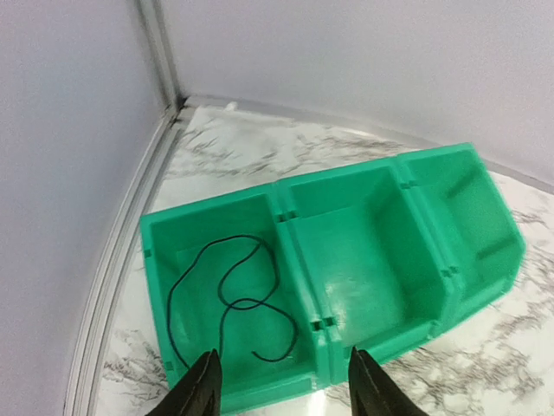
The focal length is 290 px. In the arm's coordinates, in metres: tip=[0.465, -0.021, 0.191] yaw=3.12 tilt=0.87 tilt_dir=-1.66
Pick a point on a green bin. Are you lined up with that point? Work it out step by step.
Green bin: pixel (294, 261)
Where the gripper would land if lowered straight down: (271, 351)
Error right in the image ≈ 0.015 m
Error up in the image ≈ 0.070 m
Image right, in the arm's axes = (cos(yaw), sin(yaw)) = (cos(3.12), sin(3.12)) = (-1.000, 0.022)
Image up, in the arm's axes = (-sin(yaw), cos(yaw)) = (-0.022, -1.000)
Move = error right · image right + error up · image up = 0.015 · (-1.000, 0.022) + 0.070 · (-0.022, -1.000) = (-0.017, -0.070) m
New position = tip + move = (0.465, -0.021) + (-0.017, -0.070) = (0.448, -0.091) m
Length of the move = √((-0.017)² + (-0.070)²) = 0.072 m
Lined up (within 0.02 m)? 0.072 ≥ 0.02, so no
